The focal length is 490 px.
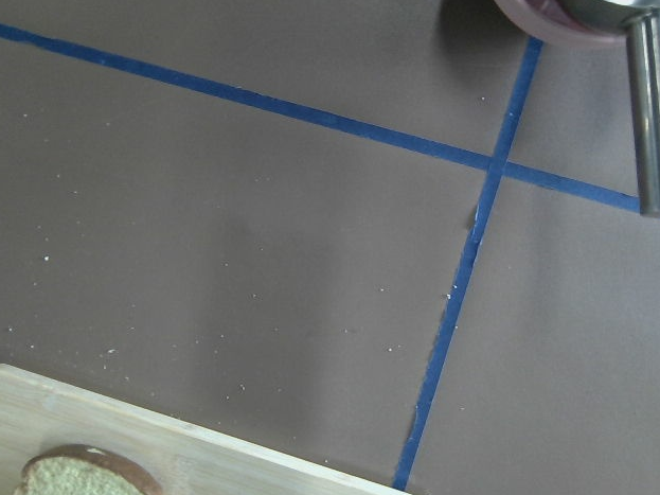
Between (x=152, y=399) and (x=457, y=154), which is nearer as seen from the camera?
(x=457, y=154)

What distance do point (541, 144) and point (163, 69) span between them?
0.269 metres

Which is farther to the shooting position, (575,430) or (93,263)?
(93,263)

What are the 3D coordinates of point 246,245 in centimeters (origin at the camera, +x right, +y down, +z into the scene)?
(-6.0, -0.2, 35.3)

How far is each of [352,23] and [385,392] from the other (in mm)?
260

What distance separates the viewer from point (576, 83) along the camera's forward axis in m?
0.329

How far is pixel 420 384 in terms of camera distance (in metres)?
0.348

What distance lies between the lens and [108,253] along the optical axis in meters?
0.362

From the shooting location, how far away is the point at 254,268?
35.3 cm

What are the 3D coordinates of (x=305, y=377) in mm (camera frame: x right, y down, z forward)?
(-18, 94, 354)

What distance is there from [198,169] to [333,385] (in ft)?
0.601

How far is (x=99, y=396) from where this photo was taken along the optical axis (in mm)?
362

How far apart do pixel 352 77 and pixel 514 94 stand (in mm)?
111

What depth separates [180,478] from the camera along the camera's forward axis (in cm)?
35.0

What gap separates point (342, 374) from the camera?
13.86 inches

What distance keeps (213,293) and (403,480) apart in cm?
19.3

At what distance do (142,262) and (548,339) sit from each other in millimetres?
294

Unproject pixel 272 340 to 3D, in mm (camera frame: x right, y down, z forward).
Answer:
(-41, 68, 355)

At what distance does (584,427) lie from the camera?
341mm

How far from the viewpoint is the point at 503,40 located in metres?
0.331
